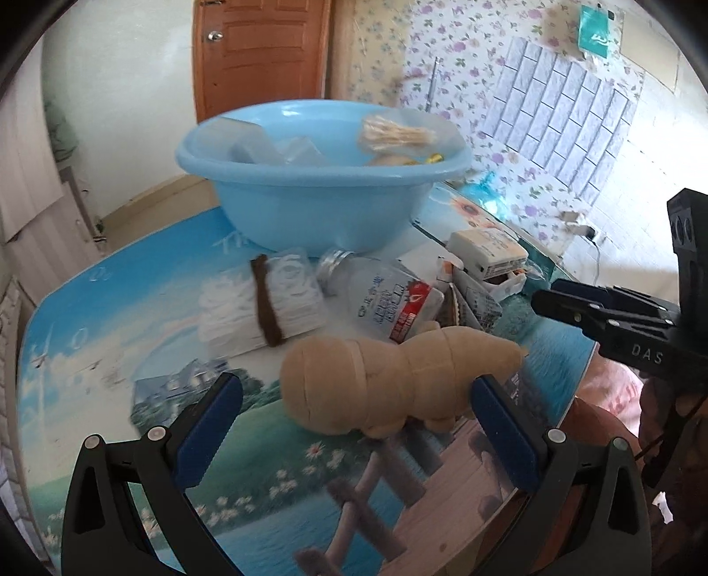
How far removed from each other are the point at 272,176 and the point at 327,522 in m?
0.170

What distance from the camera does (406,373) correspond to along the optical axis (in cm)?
11.1

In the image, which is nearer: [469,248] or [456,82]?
[469,248]

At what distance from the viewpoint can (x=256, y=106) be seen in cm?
24.2

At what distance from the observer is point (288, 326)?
0.486ft

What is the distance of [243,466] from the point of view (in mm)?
112

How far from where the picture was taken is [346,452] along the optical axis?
12.5 cm

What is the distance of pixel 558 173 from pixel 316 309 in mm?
1351

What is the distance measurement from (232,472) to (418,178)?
0.604ft

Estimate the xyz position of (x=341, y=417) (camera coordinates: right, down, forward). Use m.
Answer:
(-0.006, 0.049, 0.104)

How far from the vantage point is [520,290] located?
0.683 feet

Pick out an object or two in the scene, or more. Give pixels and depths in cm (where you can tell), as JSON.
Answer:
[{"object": "light blue basin", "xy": [309, 214], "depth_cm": 15.7}, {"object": "brown band", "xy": [260, 301]}, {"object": "clear bottle", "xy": [381, 297]}, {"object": "tan plush toy", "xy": [390, 384], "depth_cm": 10.8}]

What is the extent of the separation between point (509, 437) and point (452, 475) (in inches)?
2.80

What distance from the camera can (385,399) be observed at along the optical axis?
10.7cm

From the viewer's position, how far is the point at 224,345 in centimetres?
14.4

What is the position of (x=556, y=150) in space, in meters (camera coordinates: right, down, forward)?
(0.917, -0.663, 0.848)

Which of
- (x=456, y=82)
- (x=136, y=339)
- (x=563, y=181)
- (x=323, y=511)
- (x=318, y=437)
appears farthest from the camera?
(x=456, y=82)

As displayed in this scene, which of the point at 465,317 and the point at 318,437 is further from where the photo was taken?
the point at 465,317
